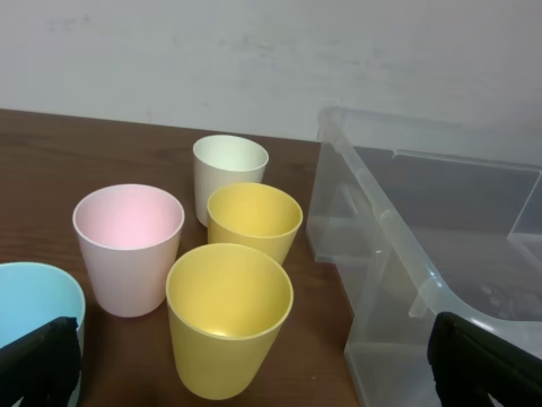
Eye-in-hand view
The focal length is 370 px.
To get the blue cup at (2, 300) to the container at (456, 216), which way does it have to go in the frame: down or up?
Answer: up
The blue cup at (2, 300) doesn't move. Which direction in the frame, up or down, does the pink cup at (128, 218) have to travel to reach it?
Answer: down
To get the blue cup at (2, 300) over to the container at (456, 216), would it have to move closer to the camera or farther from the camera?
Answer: farther
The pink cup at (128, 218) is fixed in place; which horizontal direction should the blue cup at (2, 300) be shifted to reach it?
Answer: right
